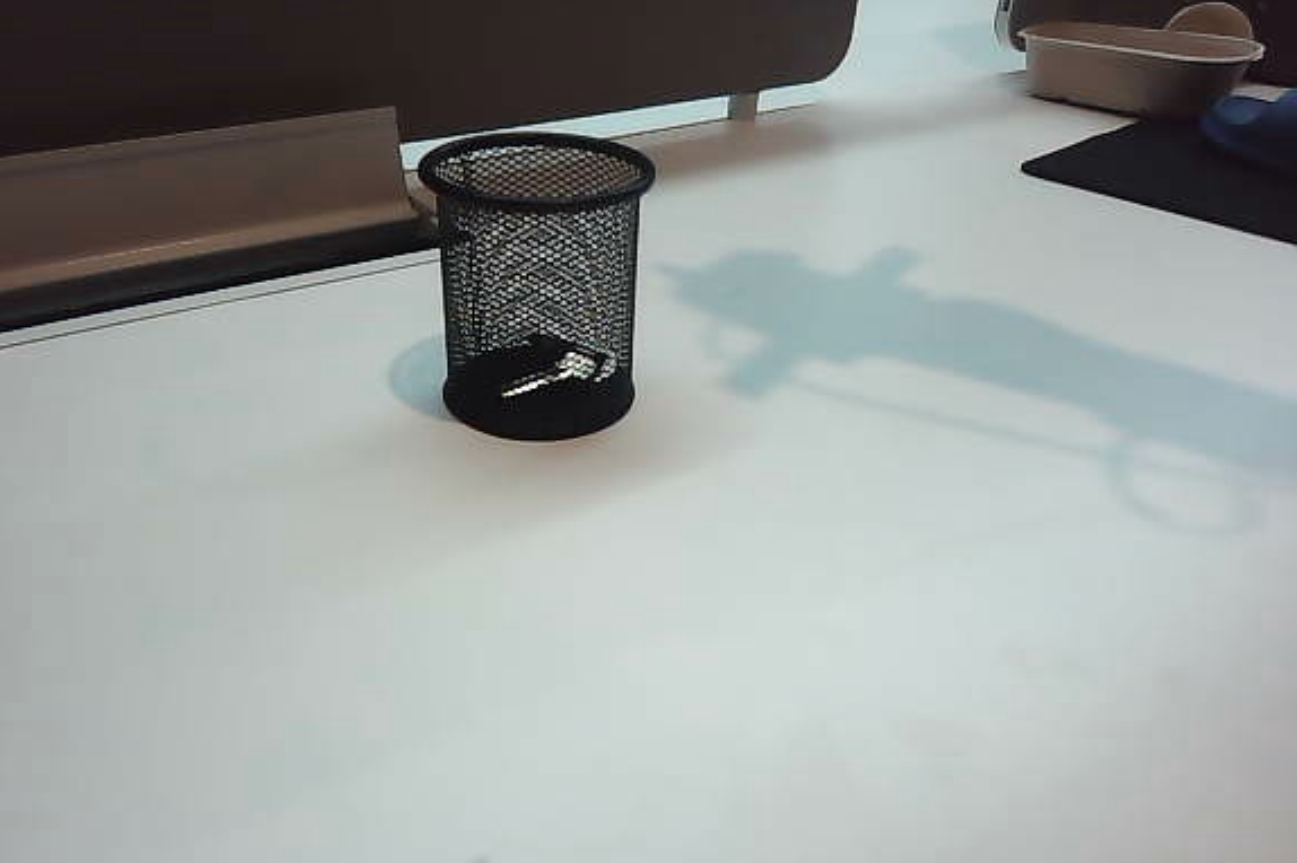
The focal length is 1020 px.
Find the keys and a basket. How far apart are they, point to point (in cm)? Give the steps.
Keys: at (554, 376), depth ≈ 40.8 cm
Basket: at (534, 285), depth ≈ 38.7 cm
Difference in the image plane ≈ 3.2 cm
Depth difference = 40.8 - 38.7 = 2.1 cm
Total distance = sqrt(difference in the image plane^2 + depth difference^2) = sqrt(3.2^2 + 2.1^2) = 3.8 cm
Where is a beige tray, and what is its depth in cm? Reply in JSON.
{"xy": [1139, 66], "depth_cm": 83.2}
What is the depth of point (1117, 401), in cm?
44.9
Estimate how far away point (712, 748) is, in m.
0.281
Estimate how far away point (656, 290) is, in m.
0.541
